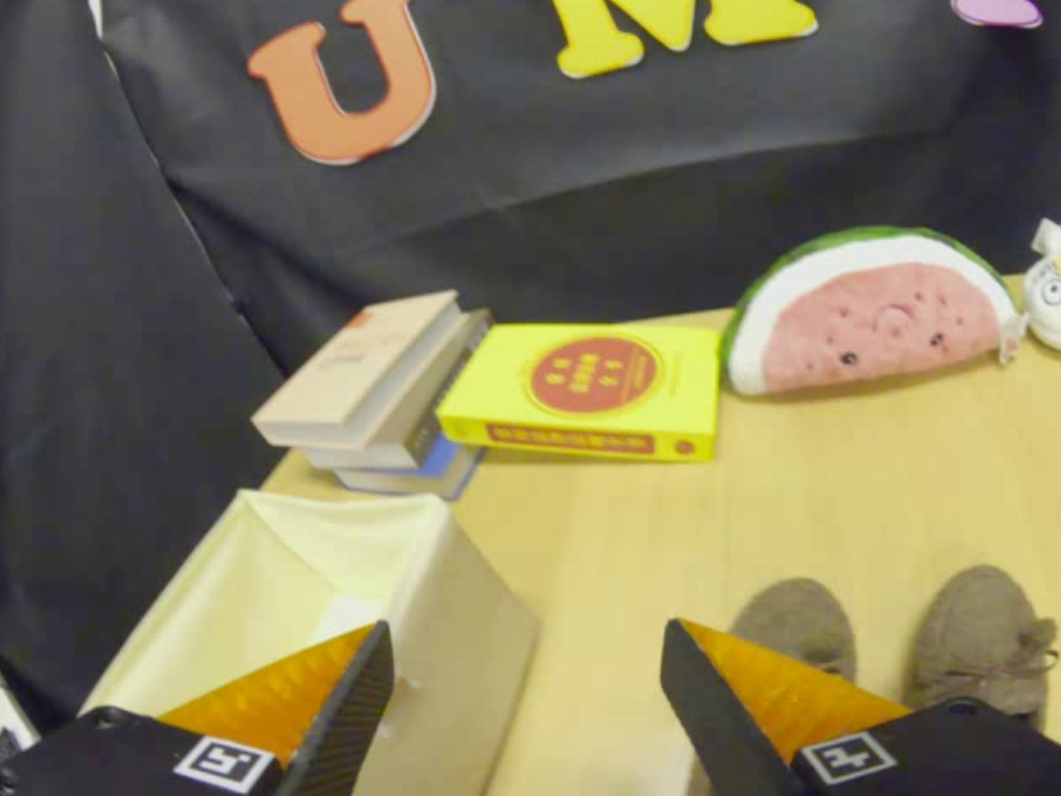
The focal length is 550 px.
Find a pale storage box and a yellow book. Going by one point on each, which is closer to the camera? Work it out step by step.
Pale storage box: at (308, 567), depth ≈ 39.2 cm
Yellow book: at (567, 387), depth ≈ 52.1 cm
Depths: 39.2 < 52.1
Answer: pale storage box
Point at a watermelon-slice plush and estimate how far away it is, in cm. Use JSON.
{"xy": [878, 302], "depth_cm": 42.2}
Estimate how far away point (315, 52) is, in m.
0.679
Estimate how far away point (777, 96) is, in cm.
58.9
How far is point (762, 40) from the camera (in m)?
0.543
